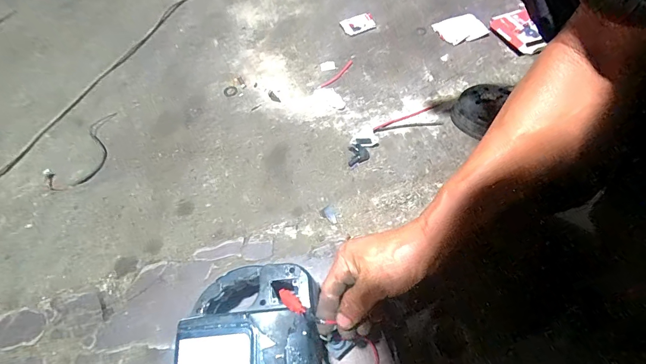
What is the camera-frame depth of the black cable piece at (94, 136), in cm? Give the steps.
Opposite edges: (45, 182), (117, 113)
True span parallel to the image plane ≈ 20.3 cm
Span in the image = √((117 − 45)² + (182 − 113)²) = 100 px
Focal length ≈ 340 px
Depth = focal length × true span ÷ span in the image = 340 × 20.3 ÷ 100 = 69.0 cm
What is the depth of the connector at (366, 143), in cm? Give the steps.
Opposite edges: (348, 149), (442, 103)
True span parallel to the image plane ≈ 18.4 cm
Span in the image = √((442 − 348)² + (149 − 103)²) = 105 px
Depth = focal length × true span ÷ span in the image = 340 × 18.4 ÷ 105 = 59.6 cm
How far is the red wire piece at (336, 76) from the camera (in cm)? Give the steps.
Opposite edges: (316, 89), (352, 60)
True span parallel to the image plane ≈ 9.9 cm
Span in the image = √((352 − 316)² + (89 − 60)²) = 46 px
Depth = focal length × true span ÷ span in the image = 340 × 9.9 ÷ 46 = 73.2 cm
